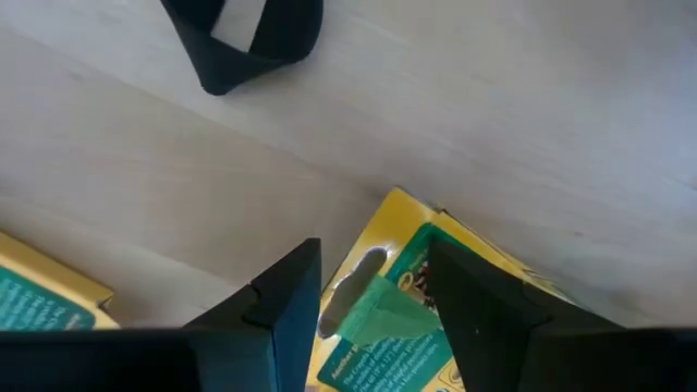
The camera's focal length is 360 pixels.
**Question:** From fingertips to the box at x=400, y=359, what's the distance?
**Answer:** It's 4.0 cm.

